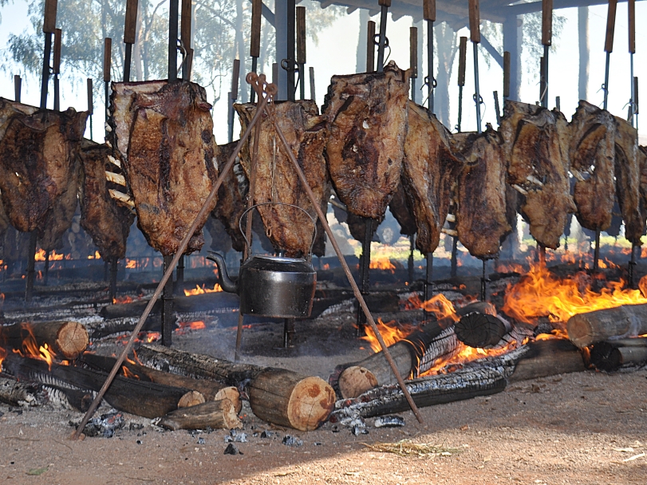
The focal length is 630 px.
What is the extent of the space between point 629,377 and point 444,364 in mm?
1415

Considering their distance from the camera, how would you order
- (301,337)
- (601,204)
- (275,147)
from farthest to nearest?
(601,204) > (301,337) > (275,147)

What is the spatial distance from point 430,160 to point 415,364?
2.21m

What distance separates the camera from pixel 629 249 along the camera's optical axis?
1824 centimetres

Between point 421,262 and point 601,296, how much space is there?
1350cm

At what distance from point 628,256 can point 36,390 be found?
48.7 ft

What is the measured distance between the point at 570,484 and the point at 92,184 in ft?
18.2

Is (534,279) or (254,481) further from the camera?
(534,279)

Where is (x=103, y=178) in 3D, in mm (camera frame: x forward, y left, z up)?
(6698, 2395, 699)

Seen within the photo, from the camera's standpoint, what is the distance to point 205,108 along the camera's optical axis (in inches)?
192

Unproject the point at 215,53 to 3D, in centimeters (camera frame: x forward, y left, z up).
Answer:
(3476, 607, 1055)

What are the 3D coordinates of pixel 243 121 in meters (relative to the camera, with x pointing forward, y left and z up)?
(5.30, 0.68, 1.03)

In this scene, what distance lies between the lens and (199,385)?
13.2 ft

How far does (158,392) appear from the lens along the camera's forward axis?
3.91m

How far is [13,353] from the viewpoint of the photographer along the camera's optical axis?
15.5 feet

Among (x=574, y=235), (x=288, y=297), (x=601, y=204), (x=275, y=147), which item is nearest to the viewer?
(x=288, y=297)

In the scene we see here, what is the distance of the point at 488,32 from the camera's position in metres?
36.3

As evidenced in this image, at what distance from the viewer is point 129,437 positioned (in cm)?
358

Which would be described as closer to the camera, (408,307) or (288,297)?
(288,297)

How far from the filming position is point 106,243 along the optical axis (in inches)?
273

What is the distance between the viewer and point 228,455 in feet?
10.8

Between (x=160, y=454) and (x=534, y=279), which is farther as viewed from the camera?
(x=534, y=279)

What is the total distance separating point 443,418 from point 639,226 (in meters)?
5.22
